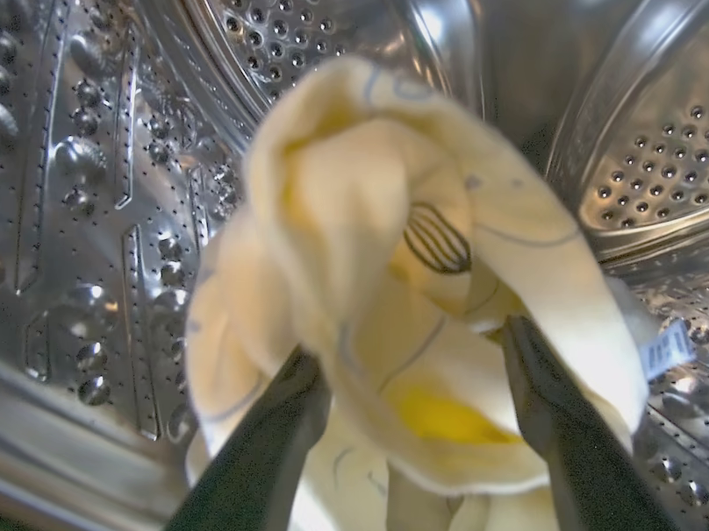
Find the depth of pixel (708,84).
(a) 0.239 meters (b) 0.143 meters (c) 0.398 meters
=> (a) 0.239 meters
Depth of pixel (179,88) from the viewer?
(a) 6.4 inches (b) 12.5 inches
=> (b) 12.5 inches
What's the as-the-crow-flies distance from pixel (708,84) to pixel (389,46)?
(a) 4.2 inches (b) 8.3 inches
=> (b) 8.3 inches
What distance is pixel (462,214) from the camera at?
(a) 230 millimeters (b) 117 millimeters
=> (b) 117 millimeters
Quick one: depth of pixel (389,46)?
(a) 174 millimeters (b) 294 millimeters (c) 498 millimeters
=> (b) 294 millimeters
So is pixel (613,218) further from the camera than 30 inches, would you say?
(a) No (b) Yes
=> (a) No
